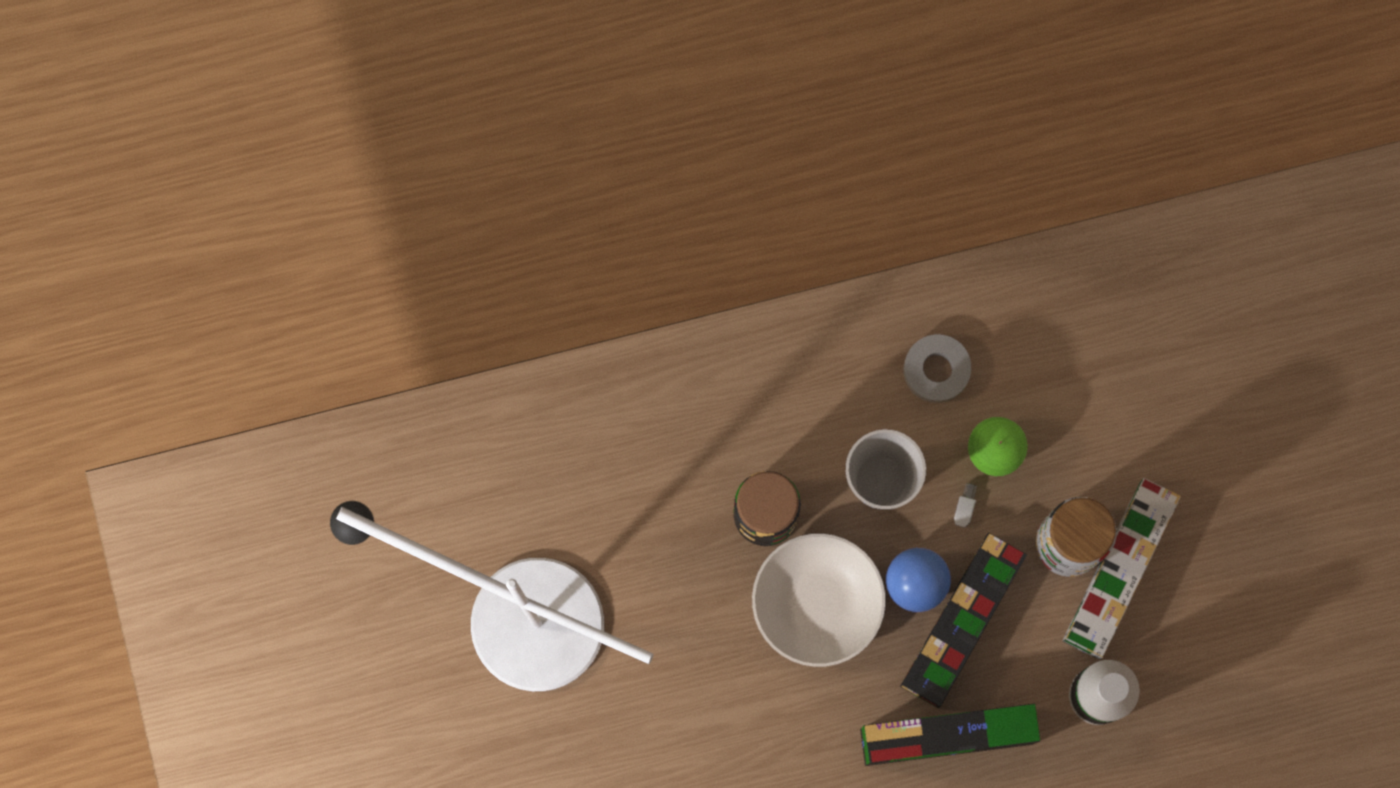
Prompt: So how far away from us is pixel (911,727) in this picture in feet?
Response: Around 11.5 ft

Prompt: Along the viewing direction, how far away is pixel (1055,18) in feet?
Response: Around 14.6 ft

Prompt: From the camera, how far is the jar at (1076,536) in feet?
Response: Around 11.5 ft

Prompt: Tell me the distance between the camera and the ball at (346,529). (in feet)
Response: Around 10.8 ft

Prompt: What depth does the camera see the box at (950,734) at in feet?
Response: Around 11.5 ft

Prompt: Depth estimate for pixel (585,654), please. (in feet)
Response: Around 11.8 ft

